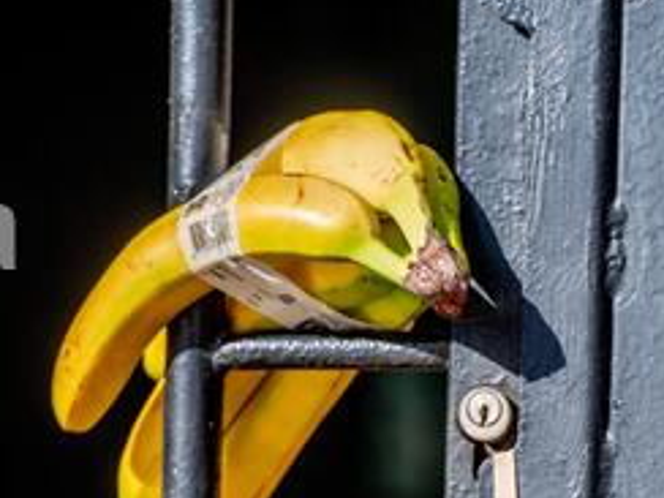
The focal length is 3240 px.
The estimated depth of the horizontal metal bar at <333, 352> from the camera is 1.37 metres.
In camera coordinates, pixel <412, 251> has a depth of 1.30 metres.
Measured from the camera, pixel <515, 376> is 1.34 metres away.
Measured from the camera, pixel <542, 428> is 1.34 metres away.
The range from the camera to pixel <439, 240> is 1.30 metres.
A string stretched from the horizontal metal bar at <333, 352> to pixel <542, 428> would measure 0.10 metres.
